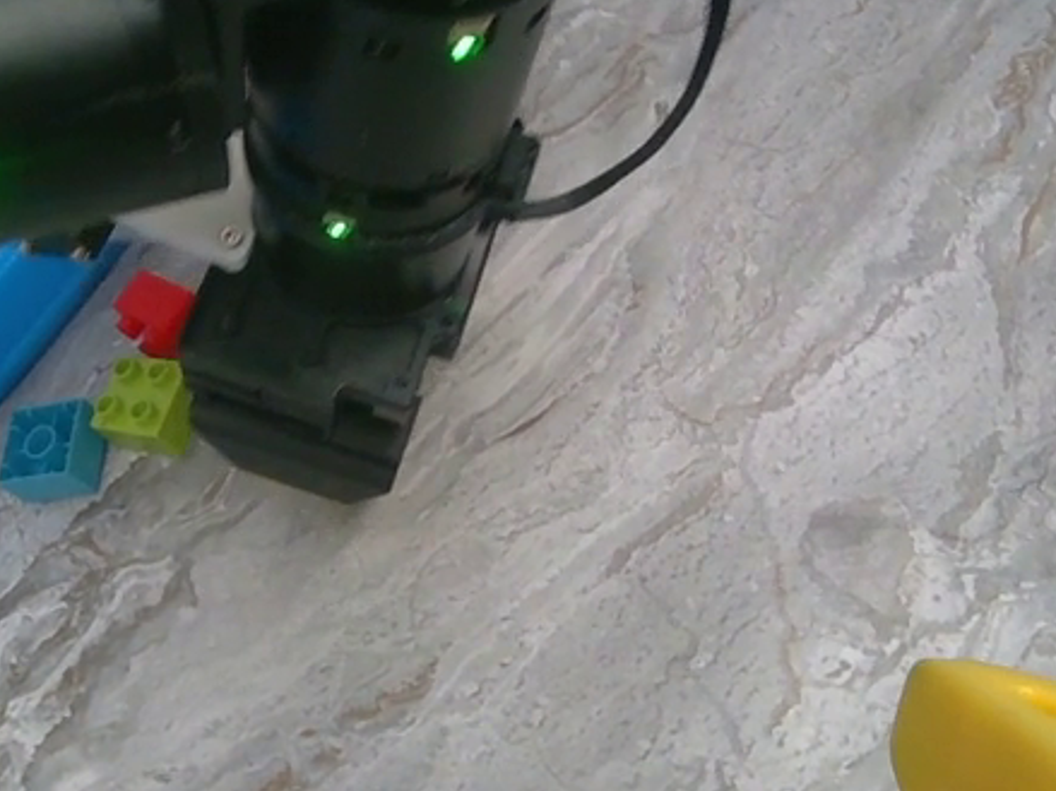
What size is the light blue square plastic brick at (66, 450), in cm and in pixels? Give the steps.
Actual size ≈ 3.9 cm
Edge pixels: (6, 450), (104, 450)
Size in the image = 104 − 6 = 98 px
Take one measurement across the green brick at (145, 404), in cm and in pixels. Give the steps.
Actual size ≈ 3.3 cm
Edge pixels: (138, 447), (153, 359)
Size in the image = √((153 − 138)² + (447 − 359)²) = 89 px
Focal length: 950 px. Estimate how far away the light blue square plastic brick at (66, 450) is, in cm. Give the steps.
Distance from the camera = focal length × actual size ÷ size in the image = 950 × 3.9 ÷ 98 = 37.8 cm
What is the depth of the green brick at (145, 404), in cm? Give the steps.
Distance from the camera = focal length × actual size ÷ size in the image = 950 × 3.3 ÷ 89 = 35.2 cm
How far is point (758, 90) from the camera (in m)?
0.361
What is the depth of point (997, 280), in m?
0.294
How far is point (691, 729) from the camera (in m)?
0.257
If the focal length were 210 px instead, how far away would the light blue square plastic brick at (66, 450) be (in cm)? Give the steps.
Distance from the camera = focal length × actual size ÷ size in the image = 210 × 3.9 ÷ 98 = 8.4 cm
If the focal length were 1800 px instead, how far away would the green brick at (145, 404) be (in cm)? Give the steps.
Distance from the camera = focal length × actual size ÷ size in the image = 1800 × 3.3 ÷ 89 = 66.7 cm
